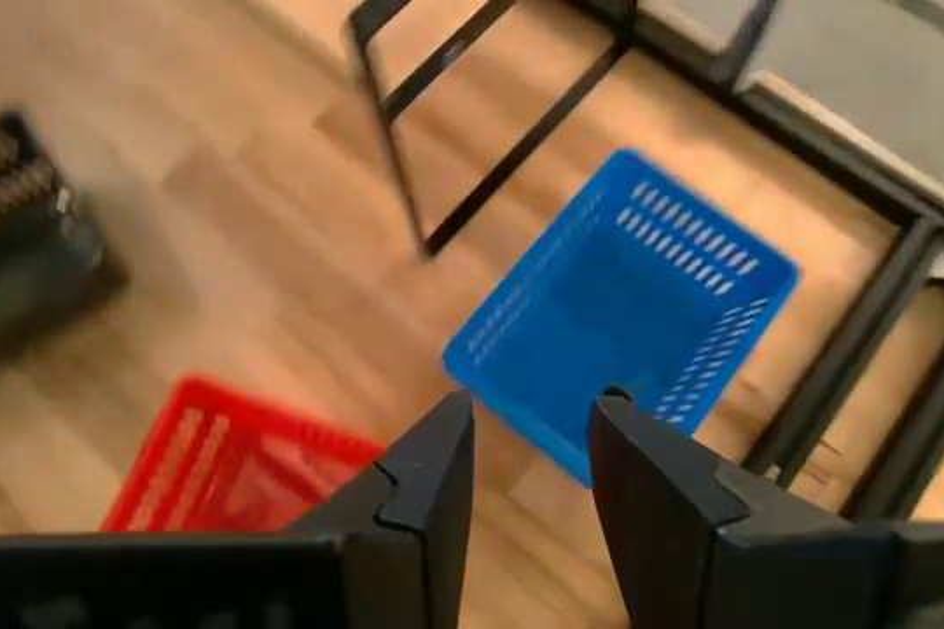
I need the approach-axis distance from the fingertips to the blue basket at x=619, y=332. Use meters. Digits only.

0.214

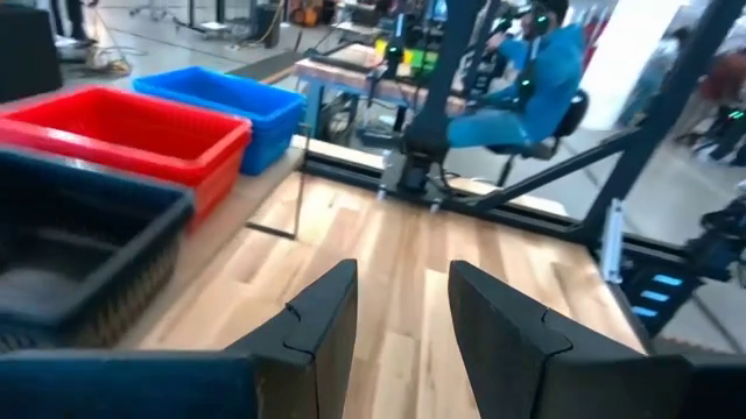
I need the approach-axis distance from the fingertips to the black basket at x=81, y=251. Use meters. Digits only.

0.135

